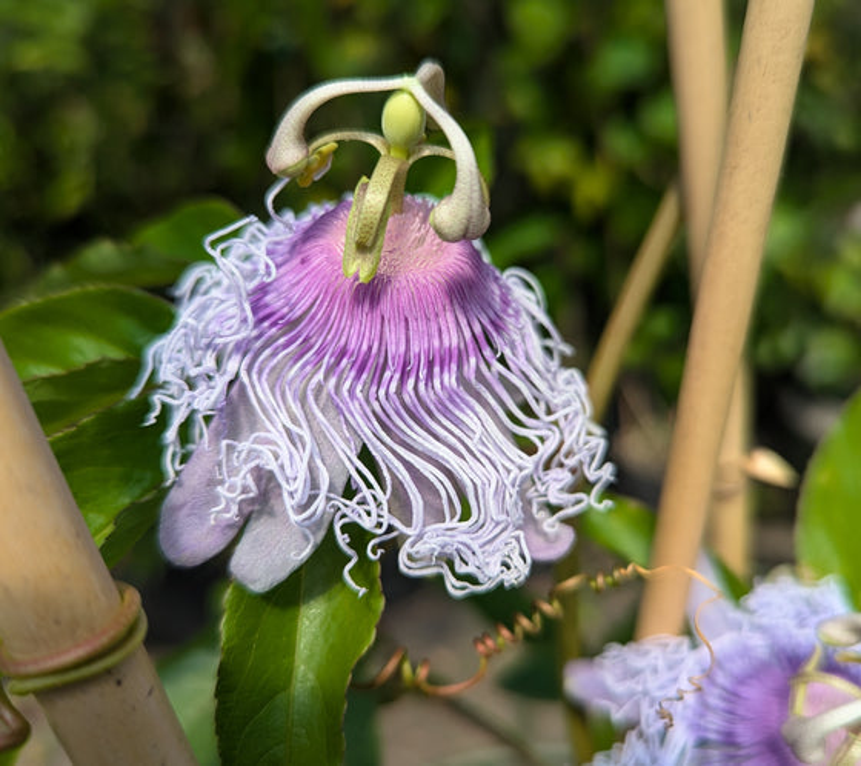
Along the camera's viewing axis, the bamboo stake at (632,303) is 0.263 m out.
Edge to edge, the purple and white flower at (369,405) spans 0.067 m.
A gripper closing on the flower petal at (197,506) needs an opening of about 0.011 m.
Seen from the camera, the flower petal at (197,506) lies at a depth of 0.222 m.
